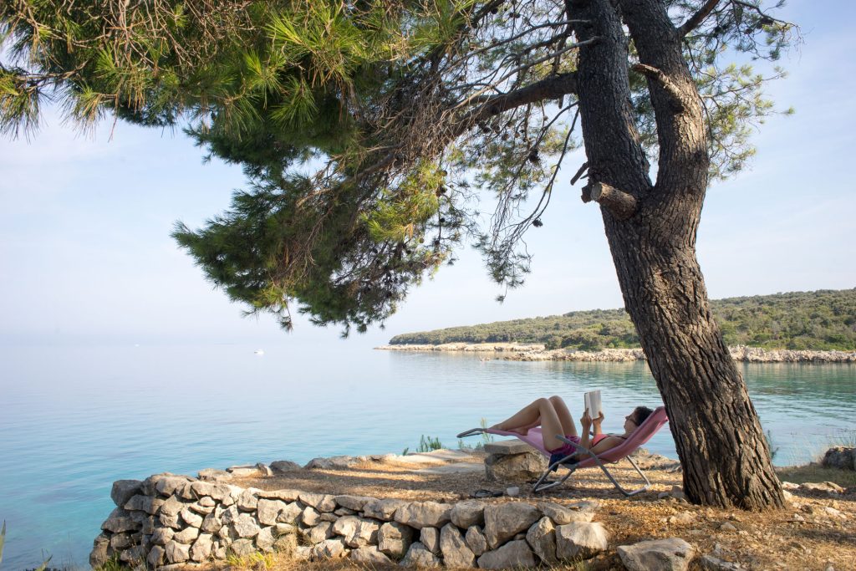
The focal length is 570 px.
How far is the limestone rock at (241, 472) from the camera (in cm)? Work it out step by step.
Edge pixels: (226, 471), (257, 470)
Actual size ≈ 30.2 cm
Size in the image = √((257 - 226)² + (471 - 470)²) = 31 px
Depth = focal length · actual size / size in the image = 570 · 30.2 / 31 = 555.3 cm
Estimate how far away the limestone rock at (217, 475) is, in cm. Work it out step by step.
Edge pixels: (197, 474), (231, 475)
Actual size ≈ 32.5 cm
Size in the image = √((231 - 197)² + (475 - 474)²) = 34 px
Depth = focal length · actual size / size in the image = 570 · 32.5 / 34 = 544.9 cm
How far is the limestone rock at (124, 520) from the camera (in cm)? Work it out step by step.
Edge pixels: (101, 524), (141, 524)
Actual size ≈ 36.8 cm
Size in the image = 141 - 101 = 40 px
Depth = focal length · actual size / size in the image = 570 · 36.8 / 40 = 524.4 cm
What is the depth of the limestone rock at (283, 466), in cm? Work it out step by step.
Edge pixels: (269, 466), (302, 467)
Actual size ≈ 33.5 cm
Size in the image = √((302 - 269)² + (467 - 466)²) = 33 px
Depth = focal length · actual size / size in the image = 570 · 33.5 / 33 = 578.6 cm
